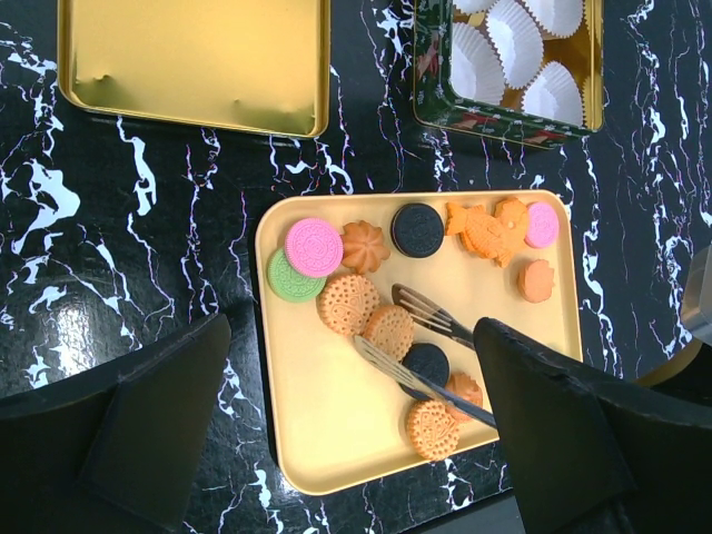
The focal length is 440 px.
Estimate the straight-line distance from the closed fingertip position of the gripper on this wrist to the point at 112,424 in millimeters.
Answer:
83

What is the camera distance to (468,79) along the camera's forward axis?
368 millimetres

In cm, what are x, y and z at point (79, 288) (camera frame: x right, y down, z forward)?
(-17.6, 1.1, 27.3)

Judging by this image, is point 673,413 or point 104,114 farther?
point 104,114

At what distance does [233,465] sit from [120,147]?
231 mm

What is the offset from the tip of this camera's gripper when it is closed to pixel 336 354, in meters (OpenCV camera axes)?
(-0.014, 0.045, 0.187)

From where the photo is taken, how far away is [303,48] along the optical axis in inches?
13.11

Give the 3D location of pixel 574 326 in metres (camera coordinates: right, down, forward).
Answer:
(0.215, 0.055, 0.427)

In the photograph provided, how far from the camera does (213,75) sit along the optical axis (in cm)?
30.6

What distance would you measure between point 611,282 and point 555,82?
0.218m

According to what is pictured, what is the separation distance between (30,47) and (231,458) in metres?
0.298

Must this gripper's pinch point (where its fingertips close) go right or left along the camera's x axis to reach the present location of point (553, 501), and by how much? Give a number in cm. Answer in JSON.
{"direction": "right", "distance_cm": 4.4}

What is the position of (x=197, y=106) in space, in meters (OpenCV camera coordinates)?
(-0.112, -0.115, 0.301)

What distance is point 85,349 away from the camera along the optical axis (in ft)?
0.895

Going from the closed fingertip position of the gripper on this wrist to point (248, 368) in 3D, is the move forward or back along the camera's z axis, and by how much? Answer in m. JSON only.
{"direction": "forward", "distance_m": 0.164}

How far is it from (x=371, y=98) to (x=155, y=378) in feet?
1.038

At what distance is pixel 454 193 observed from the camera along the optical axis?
37.4 cm

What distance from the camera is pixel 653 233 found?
497 millimetres

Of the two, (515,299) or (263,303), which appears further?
(515,299)

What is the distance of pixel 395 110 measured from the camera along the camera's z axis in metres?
0.367

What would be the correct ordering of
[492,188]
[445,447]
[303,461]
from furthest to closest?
1. [492,188]
2. [445,447]
3. [303,461]

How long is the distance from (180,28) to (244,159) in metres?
0.098

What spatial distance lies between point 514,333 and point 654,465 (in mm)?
64

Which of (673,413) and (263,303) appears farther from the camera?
(263,303)

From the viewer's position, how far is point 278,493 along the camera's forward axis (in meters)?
0.319

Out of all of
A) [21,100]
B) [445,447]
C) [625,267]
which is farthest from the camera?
[625,267]

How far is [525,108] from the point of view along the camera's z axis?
0.383m
